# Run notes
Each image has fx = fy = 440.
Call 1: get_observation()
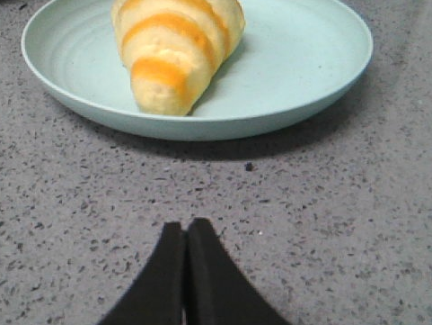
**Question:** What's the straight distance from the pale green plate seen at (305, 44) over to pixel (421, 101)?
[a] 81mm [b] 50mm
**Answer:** [a]

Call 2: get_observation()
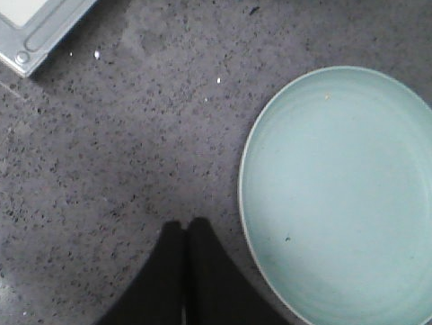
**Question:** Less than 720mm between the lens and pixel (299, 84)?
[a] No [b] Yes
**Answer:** [b]

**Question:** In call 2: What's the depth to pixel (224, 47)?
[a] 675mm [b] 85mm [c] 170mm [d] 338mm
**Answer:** [d]

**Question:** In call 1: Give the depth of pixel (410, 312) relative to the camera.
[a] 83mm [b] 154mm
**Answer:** [b]

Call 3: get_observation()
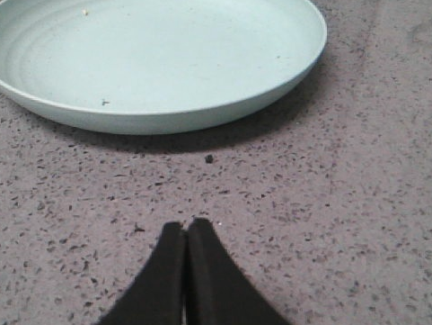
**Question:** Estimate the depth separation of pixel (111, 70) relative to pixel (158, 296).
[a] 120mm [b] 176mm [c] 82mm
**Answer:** [b]

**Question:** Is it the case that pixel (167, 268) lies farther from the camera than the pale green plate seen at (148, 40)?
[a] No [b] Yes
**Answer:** [a]

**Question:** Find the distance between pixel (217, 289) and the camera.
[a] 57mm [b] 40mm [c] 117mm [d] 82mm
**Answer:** [d]

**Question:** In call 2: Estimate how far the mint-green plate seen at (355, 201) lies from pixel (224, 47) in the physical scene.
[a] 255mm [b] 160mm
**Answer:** [b]

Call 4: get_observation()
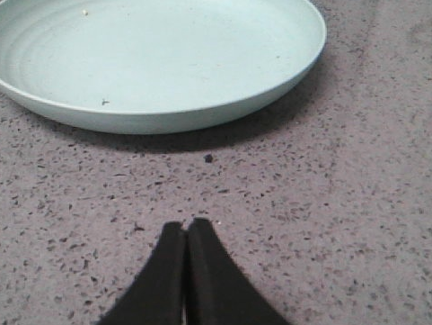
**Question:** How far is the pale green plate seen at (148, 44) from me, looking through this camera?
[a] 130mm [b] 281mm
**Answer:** [b]

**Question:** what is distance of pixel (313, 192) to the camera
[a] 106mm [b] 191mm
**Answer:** [b]

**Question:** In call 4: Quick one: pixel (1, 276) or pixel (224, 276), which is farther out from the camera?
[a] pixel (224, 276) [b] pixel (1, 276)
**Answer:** [b]

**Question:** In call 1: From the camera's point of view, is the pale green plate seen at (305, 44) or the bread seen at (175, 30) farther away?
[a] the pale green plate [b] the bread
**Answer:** [a]

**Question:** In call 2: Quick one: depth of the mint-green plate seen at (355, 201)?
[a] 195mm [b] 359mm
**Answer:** [b]

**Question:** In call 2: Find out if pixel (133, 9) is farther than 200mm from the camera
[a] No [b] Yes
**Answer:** [b]

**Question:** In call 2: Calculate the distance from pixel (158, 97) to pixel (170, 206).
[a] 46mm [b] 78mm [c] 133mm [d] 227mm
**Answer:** [b]

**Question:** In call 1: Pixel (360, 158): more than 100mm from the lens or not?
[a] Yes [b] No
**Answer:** [a]

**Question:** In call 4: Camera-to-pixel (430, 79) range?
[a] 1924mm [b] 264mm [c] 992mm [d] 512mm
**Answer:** [b]

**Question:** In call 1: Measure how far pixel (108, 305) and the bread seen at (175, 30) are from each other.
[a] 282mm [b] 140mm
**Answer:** [b]

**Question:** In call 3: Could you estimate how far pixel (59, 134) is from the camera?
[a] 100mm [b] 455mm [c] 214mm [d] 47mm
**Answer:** [c]

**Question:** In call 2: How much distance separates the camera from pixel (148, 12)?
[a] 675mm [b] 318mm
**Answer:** [b]

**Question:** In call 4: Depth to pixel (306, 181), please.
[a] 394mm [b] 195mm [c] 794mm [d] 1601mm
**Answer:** [b]

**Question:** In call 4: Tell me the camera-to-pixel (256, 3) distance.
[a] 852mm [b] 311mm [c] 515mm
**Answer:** [b]

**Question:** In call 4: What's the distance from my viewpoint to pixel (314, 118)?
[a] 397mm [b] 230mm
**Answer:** [b]

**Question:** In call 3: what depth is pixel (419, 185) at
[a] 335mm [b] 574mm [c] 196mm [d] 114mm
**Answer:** [c]

